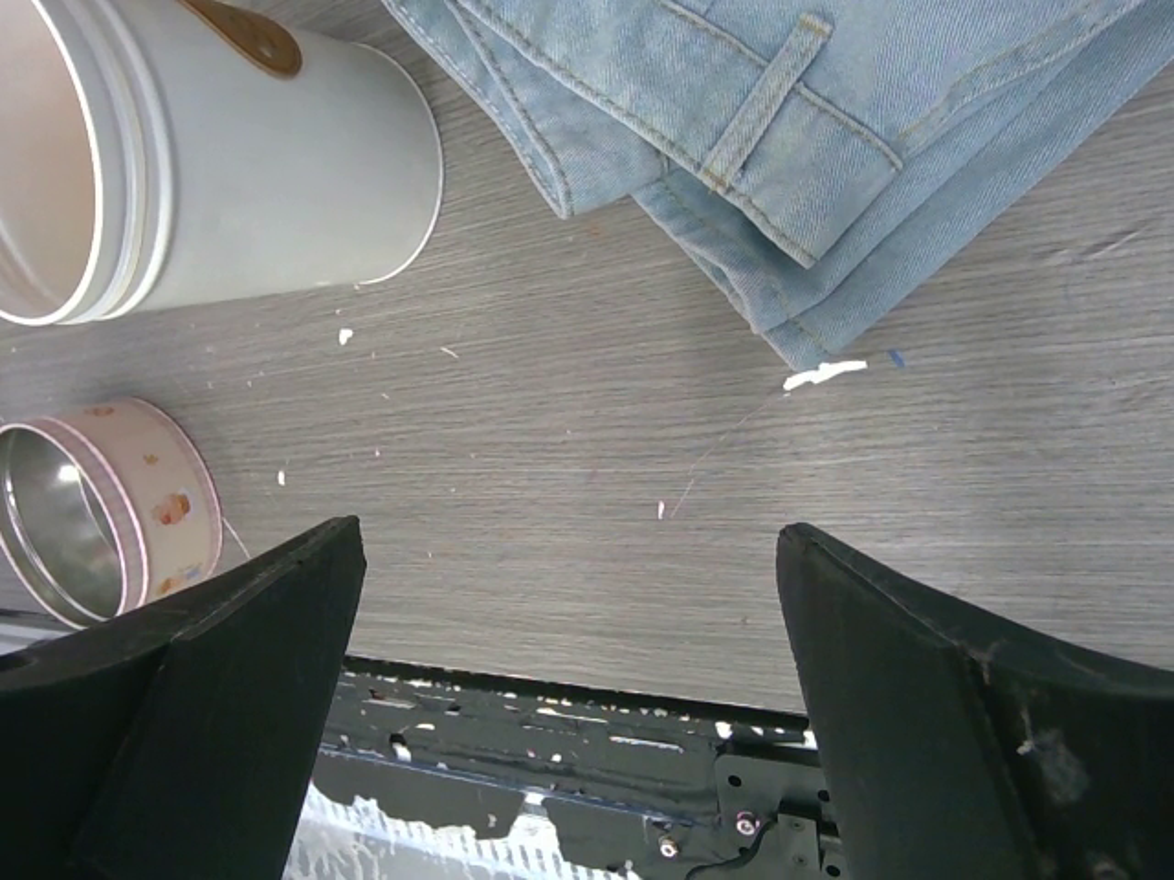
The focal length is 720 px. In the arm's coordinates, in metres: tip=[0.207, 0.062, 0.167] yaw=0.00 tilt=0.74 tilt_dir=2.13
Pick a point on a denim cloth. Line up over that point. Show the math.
Denim cloth: pixel (820, 147)
Where the gripper would land: (746, 397)
Gap right in the picture ≈ 0.027 m
Gap up in the picture ≈ 0.088 m
Picture right, in the arm's axes = (cos(yaw), sin(yaw)) = (cos(0.00), sin(0.00)) = (1.000, 0.000)
Picture up, in the arm's axes = (-sin(yaw), cos(yaw)) = (0.000, 1.000)
Move = gap right × picture right + gap up × picture up = 0.027 × (1.000, 0.000) + 0.088 × (0.000, 1.000) = (0.027, 0.088) m
Target = tip + move = (0.207, 0.062) + (0.027, 0.088) = (0.234, 0.150) m
Distance to move = √(0.027² + 0.088²) = 0.092 m
Lined up before moving (within 0.02 m)? 0.092 ≥ 0.02, so no
